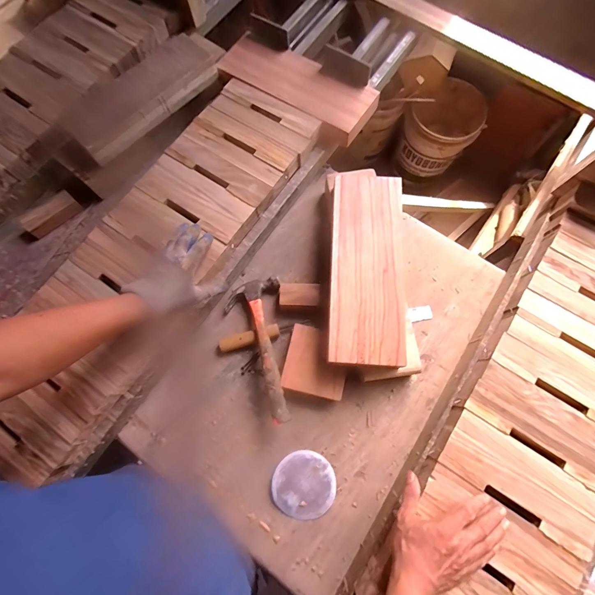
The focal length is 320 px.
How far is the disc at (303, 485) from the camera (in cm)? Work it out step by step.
Opposite edges: (303, 449), (303, 520)
Actual span ≈ 13.3 cm
Apparent span = 520 - 449 = 71 px
Depth = focal length · actual span / apparent span = 320 · 13.3 / 71 = 59.9 cm
